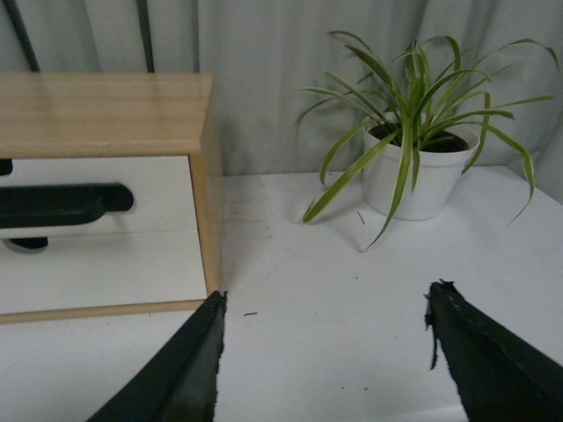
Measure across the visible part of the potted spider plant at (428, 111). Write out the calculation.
True size ≈ 29.3 cm
Edges: (424, 218), (432, 38)
Size in pixels = √((432 - 424)² + (218 - 38)²) = 180 px
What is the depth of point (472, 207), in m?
0.622
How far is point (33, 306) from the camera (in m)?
0.379
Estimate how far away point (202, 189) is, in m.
0.319
